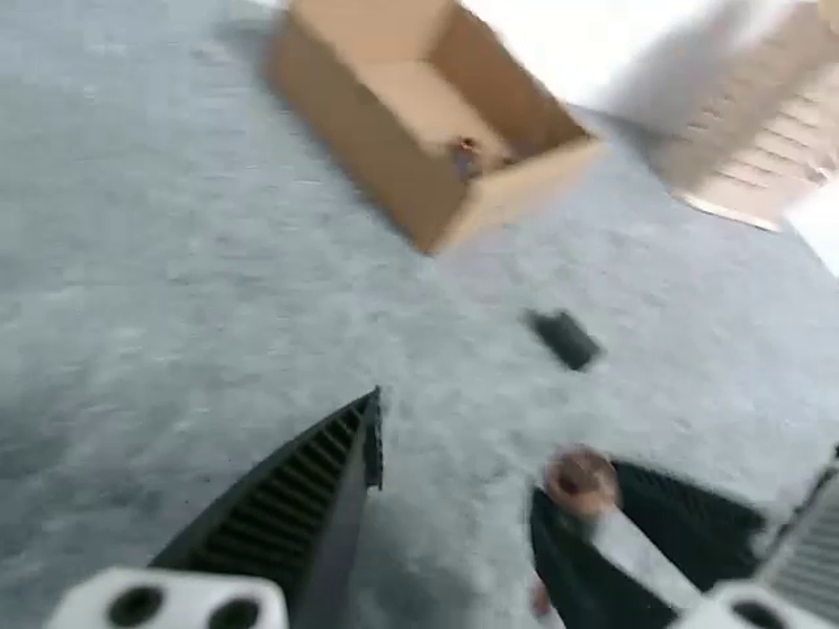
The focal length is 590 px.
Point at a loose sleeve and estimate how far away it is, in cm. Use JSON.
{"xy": [565, 338], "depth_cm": 31.5}
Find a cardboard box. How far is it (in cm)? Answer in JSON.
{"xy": [367, 133], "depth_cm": 31.9}
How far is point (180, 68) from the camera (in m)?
0.33
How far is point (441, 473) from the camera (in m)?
0.25
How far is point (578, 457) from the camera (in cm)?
16.8
